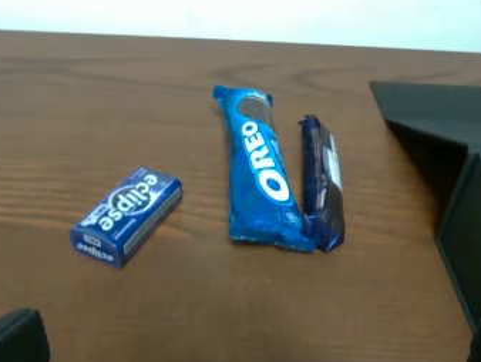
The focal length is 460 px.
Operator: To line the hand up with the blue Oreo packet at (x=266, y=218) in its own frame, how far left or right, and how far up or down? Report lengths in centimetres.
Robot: 0.7 to the right, 8.7 down
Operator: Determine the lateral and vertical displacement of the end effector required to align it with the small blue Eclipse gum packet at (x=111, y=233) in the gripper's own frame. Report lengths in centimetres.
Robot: 9.1 to the left, 9.1 down
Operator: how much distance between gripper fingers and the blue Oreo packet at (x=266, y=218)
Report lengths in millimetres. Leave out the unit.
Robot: 206
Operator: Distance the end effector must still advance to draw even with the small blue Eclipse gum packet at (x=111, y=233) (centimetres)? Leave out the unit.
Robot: 17.5
